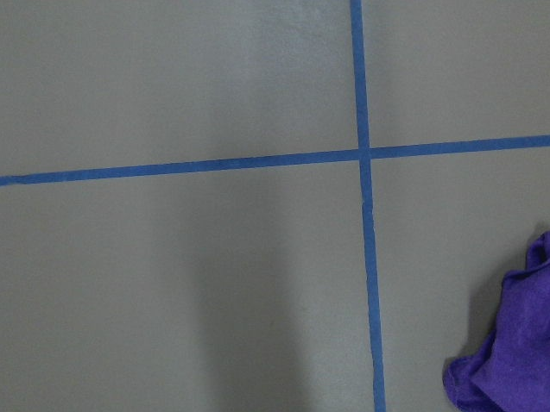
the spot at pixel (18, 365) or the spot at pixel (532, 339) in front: spot at pixel (532, 339)
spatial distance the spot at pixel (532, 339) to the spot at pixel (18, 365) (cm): 46.7
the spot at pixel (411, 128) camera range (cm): 35.8
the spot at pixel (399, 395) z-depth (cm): 35.7
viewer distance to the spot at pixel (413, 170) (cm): 35.8
